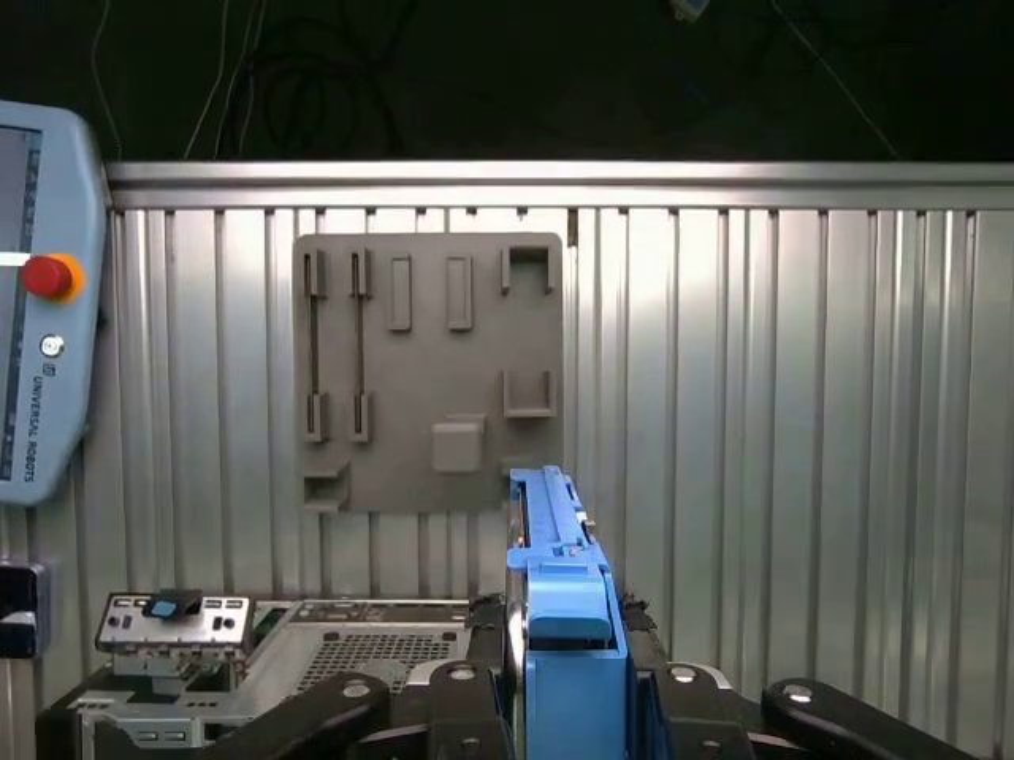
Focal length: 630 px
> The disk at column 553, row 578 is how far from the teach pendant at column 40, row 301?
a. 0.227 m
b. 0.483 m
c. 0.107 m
b.
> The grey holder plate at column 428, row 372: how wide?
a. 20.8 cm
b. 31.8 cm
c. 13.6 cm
a.
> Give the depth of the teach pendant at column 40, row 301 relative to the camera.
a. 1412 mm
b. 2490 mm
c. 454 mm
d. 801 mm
c.
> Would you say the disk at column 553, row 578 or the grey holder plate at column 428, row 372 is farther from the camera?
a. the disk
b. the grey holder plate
b.
